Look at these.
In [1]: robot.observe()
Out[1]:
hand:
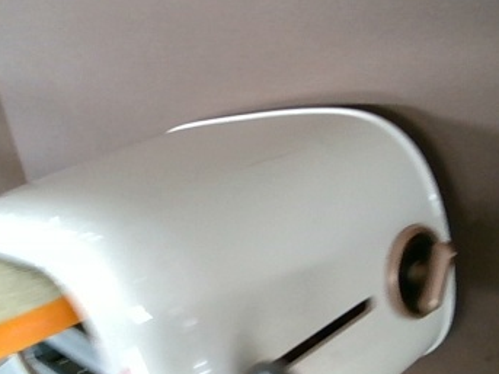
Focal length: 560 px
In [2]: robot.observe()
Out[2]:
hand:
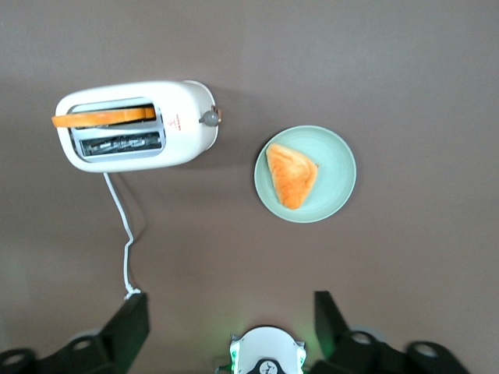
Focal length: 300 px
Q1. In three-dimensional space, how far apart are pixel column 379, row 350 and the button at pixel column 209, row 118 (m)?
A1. around 0.412 metres

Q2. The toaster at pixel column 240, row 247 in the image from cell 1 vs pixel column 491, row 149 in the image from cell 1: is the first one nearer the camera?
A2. yes

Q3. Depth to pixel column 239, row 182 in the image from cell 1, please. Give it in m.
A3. around 0.212 metres

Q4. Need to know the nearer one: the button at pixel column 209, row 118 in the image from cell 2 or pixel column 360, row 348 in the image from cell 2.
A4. pixel column 360, row 348 in the image from cell 2

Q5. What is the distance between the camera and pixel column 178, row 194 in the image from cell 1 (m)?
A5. around 0.204 metres

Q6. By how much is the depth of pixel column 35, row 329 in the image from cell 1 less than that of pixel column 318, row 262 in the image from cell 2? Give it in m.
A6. 0.455 metres

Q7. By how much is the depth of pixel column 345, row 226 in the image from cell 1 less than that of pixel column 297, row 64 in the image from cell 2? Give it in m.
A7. 0.343 metres

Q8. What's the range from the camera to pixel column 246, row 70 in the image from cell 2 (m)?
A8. around 0.566 metres

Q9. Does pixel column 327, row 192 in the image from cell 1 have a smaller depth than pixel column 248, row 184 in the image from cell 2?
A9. yes

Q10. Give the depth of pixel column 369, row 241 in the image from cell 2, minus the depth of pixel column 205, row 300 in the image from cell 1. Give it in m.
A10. 0.477 metres

